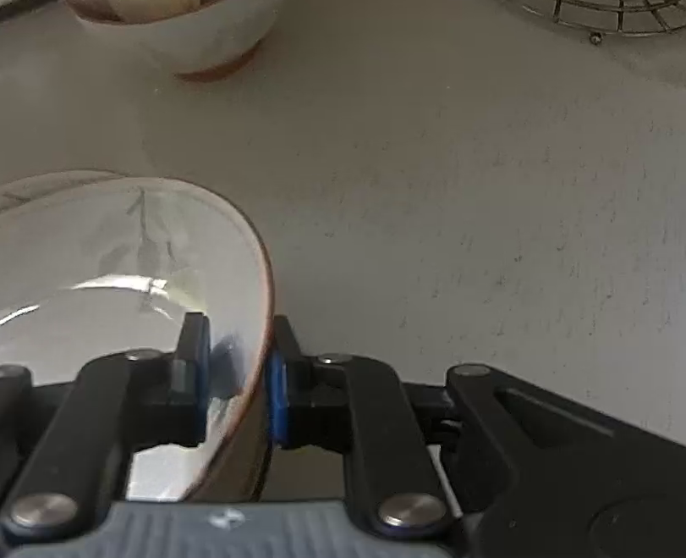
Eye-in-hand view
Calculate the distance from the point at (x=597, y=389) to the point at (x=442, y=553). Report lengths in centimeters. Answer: 17.4 cm
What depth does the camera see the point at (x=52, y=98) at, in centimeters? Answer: 31.5 cm
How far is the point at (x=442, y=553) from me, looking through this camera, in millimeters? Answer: 57 mm
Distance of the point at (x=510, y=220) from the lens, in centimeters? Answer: 24.7 cm
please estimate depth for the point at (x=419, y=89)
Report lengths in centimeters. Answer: 28.5 cm
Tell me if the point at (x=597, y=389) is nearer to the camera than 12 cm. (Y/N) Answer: N
